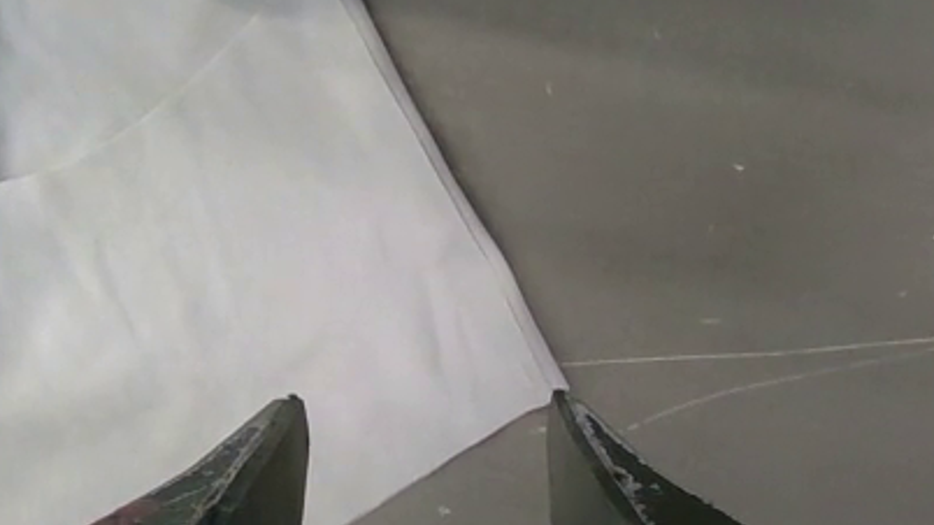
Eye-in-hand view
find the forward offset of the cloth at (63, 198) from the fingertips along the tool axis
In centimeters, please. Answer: 8.3 cm
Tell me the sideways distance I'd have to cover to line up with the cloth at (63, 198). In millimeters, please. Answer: left: 90 mm
